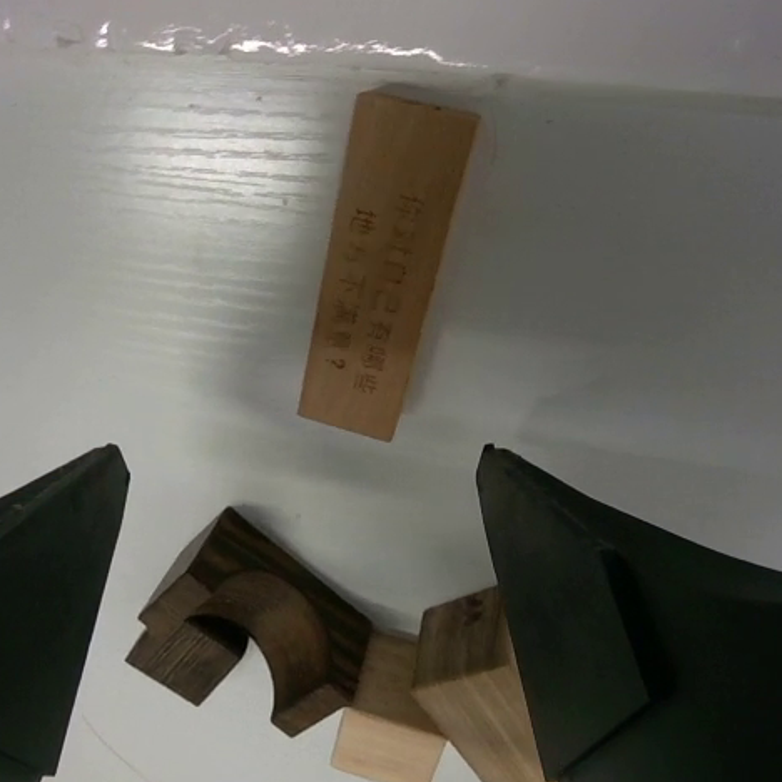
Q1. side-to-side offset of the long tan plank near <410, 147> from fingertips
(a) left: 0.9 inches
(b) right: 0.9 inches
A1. (b)

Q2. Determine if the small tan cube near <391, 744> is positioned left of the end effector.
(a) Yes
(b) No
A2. (b)

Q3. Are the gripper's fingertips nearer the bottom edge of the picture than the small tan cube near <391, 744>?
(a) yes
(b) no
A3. (b)

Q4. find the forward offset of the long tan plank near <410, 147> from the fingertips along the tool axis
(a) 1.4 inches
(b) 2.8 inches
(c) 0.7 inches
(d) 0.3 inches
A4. (a)

